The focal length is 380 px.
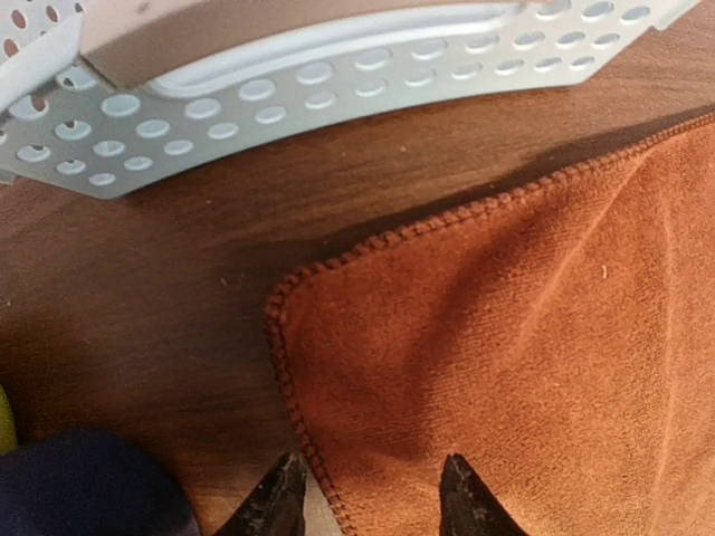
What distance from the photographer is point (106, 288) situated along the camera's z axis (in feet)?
0.397

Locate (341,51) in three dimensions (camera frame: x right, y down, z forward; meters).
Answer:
(-0.006, -0.050, 0.073)

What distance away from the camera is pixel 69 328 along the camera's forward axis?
121mm

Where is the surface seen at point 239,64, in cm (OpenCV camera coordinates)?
(-2.6, -4.5, 6.6)

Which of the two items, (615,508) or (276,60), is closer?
(276,60)

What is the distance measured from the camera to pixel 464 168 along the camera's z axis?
0.398ft

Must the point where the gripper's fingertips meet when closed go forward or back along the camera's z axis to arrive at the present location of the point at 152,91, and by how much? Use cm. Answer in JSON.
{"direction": "back", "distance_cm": 3.0}

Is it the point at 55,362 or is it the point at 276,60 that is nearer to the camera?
the point at 276,60

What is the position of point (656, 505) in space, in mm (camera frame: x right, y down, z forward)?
(135, 105, 117)

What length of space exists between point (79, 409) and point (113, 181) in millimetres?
97

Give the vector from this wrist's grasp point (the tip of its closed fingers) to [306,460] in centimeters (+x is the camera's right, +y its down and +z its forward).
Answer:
(-2.2, 1.0, 2.6)

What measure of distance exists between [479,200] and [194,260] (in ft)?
0.326

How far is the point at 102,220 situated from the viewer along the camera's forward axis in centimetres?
12.2

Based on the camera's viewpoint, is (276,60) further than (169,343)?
No

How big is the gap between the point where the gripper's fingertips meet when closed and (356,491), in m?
0.034

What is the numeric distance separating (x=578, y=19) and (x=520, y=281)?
82 mm

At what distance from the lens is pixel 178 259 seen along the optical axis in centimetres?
12.1

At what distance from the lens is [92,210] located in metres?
0.122

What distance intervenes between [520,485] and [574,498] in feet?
0.094

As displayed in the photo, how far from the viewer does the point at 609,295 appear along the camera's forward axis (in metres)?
0.121

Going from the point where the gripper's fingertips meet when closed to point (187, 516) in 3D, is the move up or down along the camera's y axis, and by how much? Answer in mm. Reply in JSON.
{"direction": "down", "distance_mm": 36}

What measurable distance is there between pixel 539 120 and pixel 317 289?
10.1 centimetres

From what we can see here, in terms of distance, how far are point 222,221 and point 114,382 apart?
0.077 metres

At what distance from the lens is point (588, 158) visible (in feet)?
0.398

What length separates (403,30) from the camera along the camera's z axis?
0.069m
